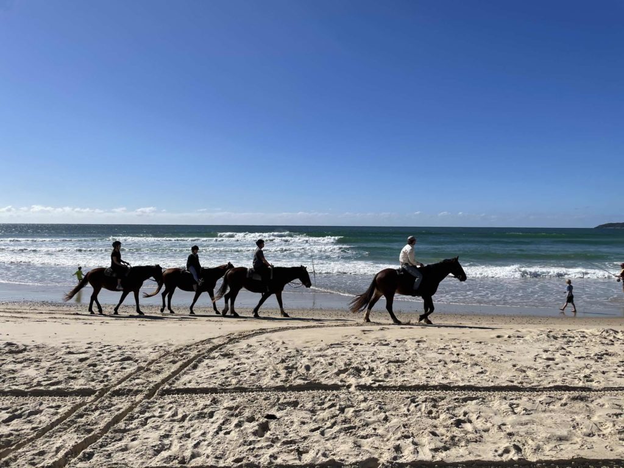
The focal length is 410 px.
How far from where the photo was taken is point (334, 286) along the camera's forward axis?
57.5 feet

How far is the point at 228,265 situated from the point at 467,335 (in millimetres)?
6925

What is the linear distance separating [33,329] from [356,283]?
41.7ft

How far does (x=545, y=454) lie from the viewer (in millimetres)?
3523

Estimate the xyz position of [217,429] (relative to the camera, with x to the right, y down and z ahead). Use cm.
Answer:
(-92, 190, 394)

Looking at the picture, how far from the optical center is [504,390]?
15.7 feet

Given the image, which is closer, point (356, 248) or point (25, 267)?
point (25, 267)

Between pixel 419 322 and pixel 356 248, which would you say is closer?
pixel 419 322

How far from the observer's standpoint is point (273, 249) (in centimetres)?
3688

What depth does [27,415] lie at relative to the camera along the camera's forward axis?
418 cm

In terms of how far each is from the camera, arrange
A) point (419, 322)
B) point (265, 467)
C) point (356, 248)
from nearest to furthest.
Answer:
point (265, 467) < point (419, 322) < point (356, 248)

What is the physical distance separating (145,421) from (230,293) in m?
7.43

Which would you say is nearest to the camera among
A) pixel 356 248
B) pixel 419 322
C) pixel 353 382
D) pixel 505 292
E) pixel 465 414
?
pixel 465 414

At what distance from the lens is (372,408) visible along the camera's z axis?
4.33m

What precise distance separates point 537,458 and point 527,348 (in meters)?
3.30

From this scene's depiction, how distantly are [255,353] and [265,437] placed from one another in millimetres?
2380

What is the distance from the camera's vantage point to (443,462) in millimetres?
3424

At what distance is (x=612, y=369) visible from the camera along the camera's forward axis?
5441 mm

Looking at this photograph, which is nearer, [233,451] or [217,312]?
[233,451]

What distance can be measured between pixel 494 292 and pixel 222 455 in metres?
15.0

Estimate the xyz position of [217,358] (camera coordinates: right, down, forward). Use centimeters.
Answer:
(-139, 183, 598)

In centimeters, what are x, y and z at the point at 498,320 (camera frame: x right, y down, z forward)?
(508, 235, 1105)

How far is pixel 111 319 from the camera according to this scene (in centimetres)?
1020
